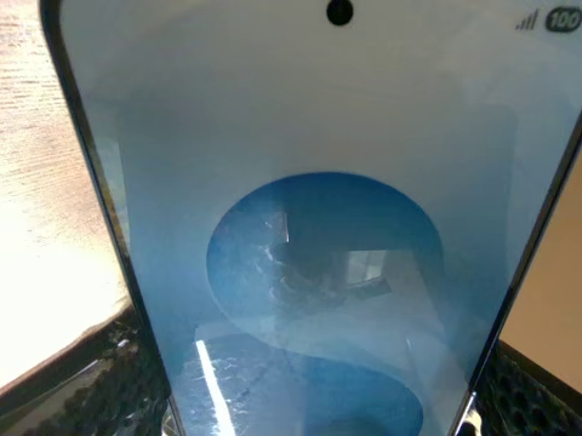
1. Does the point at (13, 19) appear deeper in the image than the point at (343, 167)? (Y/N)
Y
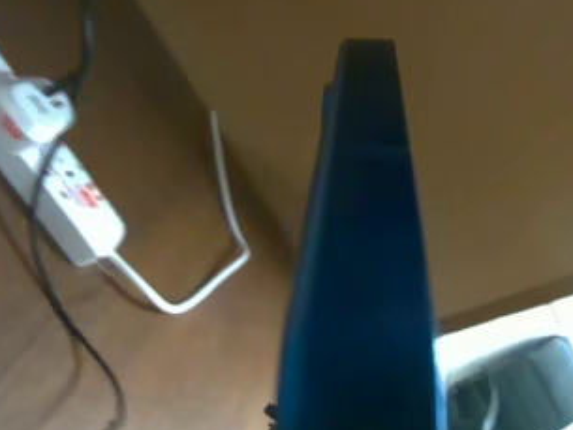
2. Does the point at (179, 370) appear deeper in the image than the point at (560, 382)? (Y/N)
N
